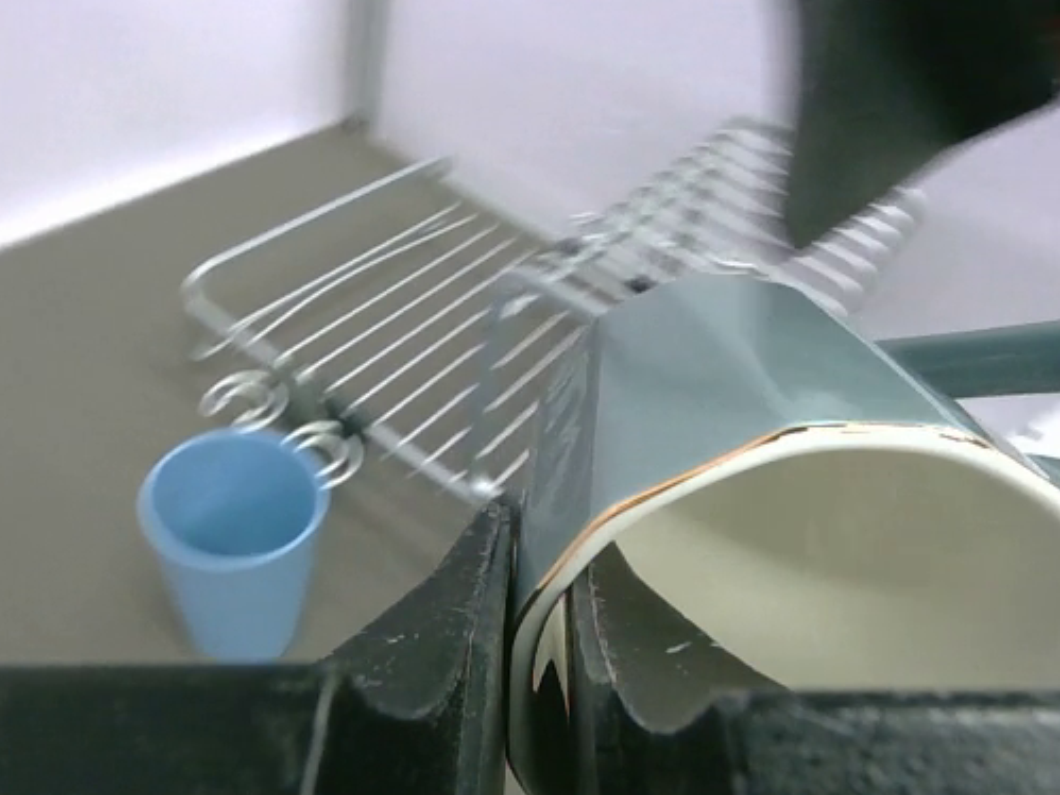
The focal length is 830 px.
compared to the slate-blue cup, is the mug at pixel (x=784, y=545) closer to or farther from the camera?
closer
Horizontal direction for moving the slate-blue cup to the mug? (left/right)
right
So the gripper opens to 1.7 in. Is the slate-blue cup narrow enough for it? (Y/N)
N
